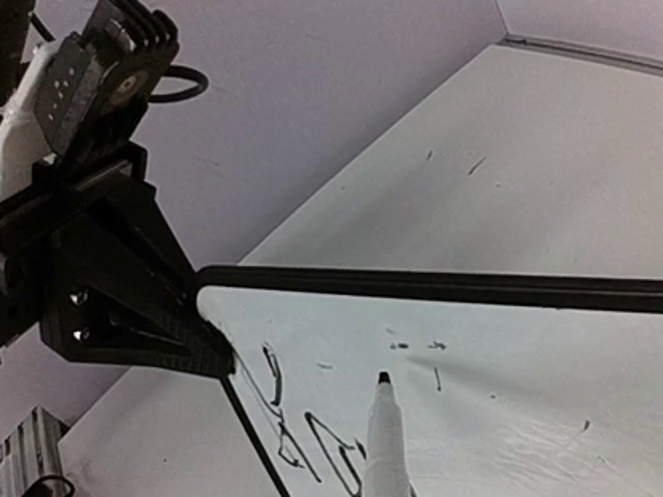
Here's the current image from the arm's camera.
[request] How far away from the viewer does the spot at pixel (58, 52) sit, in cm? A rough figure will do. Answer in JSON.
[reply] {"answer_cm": 15}
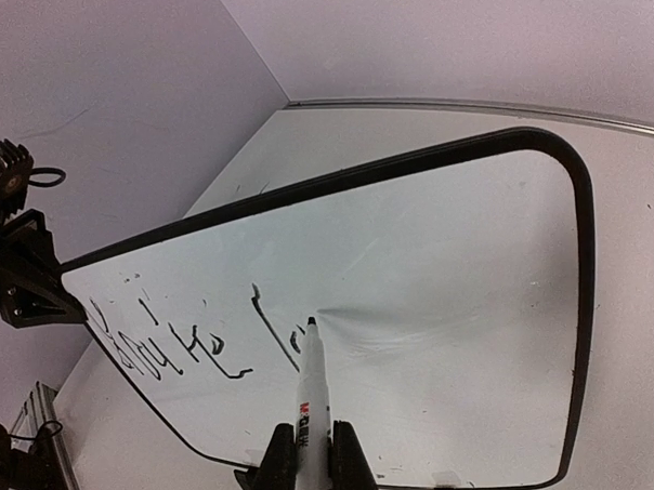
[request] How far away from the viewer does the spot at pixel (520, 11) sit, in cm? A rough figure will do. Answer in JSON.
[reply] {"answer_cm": 32}
